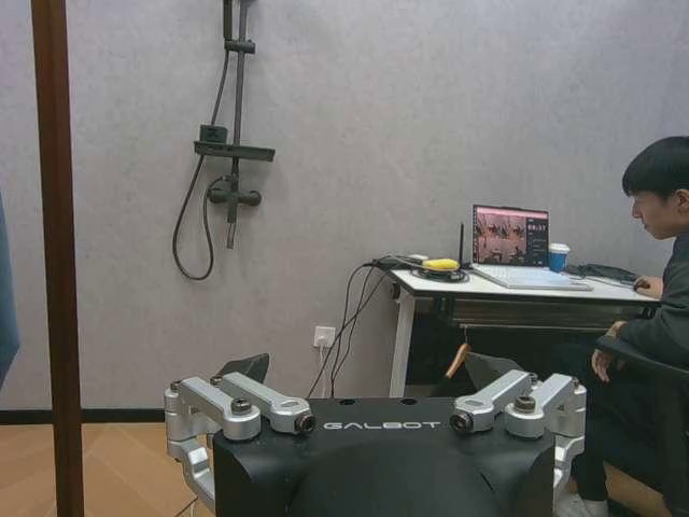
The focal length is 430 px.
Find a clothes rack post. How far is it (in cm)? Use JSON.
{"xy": [57, 260], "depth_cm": 82.1}
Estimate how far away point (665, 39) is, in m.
1.81
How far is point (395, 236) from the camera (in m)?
1.77
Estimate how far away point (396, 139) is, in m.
1.70
